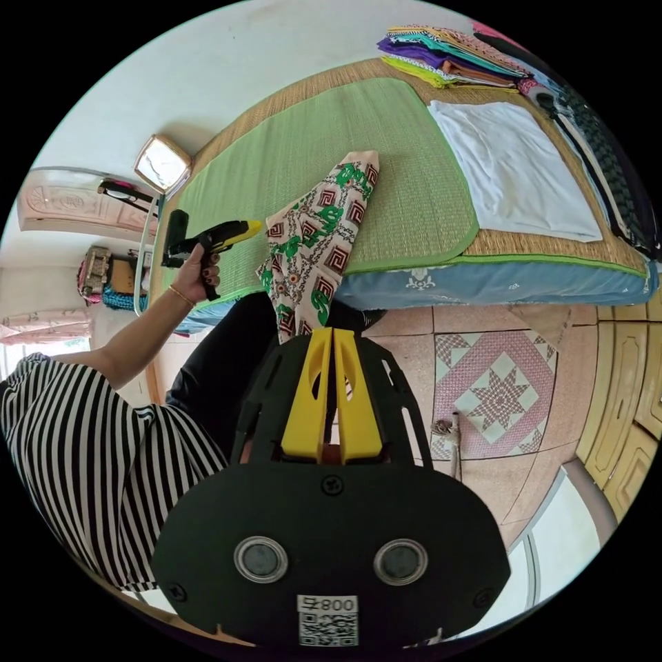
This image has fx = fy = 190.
Find how much deeper the spot at pixel column 489, row 359 is than the spot at pixel column 410, row 227 in this image. Roughly is fine. Tell me briefly. -> Approximately 34 cm.
Find how much deeper the spot at pixel column 498, row 369 is than the spot at pixel column 285, row 179 in this image. Roughly is fine. Tell me briefly. -> Approximately 22 cm.
Find how much deeper the spot at pixel column 245, row 175 is than the spot at pixel column 276, row 270 in this image. Roughly is fine. Tell me briefly. -> Approximately 12 cm.
